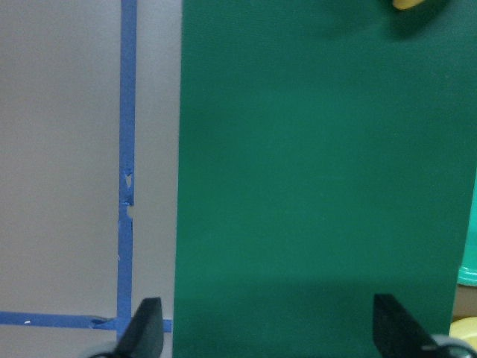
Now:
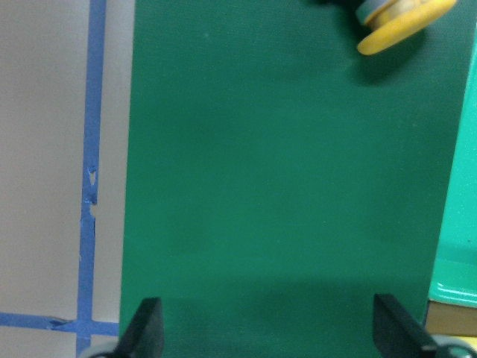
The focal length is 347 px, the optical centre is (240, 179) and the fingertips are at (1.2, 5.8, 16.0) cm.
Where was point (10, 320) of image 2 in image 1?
[52, 320]
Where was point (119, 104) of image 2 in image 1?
[153, 103]
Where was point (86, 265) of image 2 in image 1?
[125, 265]
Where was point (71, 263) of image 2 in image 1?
[111, 264]
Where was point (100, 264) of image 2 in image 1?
[139, 263]
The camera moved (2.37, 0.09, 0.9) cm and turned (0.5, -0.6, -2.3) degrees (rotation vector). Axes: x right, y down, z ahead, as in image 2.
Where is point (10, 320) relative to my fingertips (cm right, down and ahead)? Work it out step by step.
Same point in image 1: (52, 320)
Lens distortion: small
Without the rotation = (52, 320) rotated by (-0.5, 0.6, 2.3) degrees = (50, 315)
Disparity in x = 50 - 10 = 40 px
Pixels from centre = 50 - 240 = -190 px
Depth = (focal length × move right - pixels from centre × move ahead) / disparity = (347 × 2.37 - (-190) × 0.9) / 40 = (822.39 - (-171)) / 40 = 993.39 / 40 = 24.8 cm
Right of the camera = (x - centre x) × depth / focal length = (10 - 240) × 24.8 / 347 = -16.4 cm
Down from the camera = (y - centre y) × depth / focal length = (320 - 179) × 24.8 / 347 = 10.1 cm
Offset = (right, down, depth) - fingertips = (-16.4, 10.1, 24.8) - (1.2, 5.8, 16.0) = (-17.6, 4.3, 8.8) cm
Would the fingertips close on that exact spot? no
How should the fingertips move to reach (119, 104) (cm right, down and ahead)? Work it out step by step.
Same point in image 1: (153, 103)
Lens distortion: small
Without the rotation = (153, 103) rotated by (-0.5, 0.6, 2.3) degrees = (160, 103)
Disparity in x = 160 - 119 = 41 px
Pixels from centre = 160 - 240 = -80 px
Depth = (focal length × move right - pixels from centre × move ahead) / disparity = (347 × 2.37 - (-80) × 0.9) / 41 = (822.39 - (-72)) / 41 = 894.39 / 41 = 21.8 cm
Right of the camera = (x - centre x) × depth / focal length = (119 - 240) × 21.8 / 347 = -7.6 cm
Down from the camera = (y - centre y) × depth / focal length = (104 - 179) × 21.8 / 347 = -4.7 cm
Offset = (right, down, depth) - fingertips = (-7.6, -4.7, 21.8) - (1.2, 5.8, 16.0) = (-8.8, -10.5, 5.8) cm
Would the fingertips close on that exact spot? no
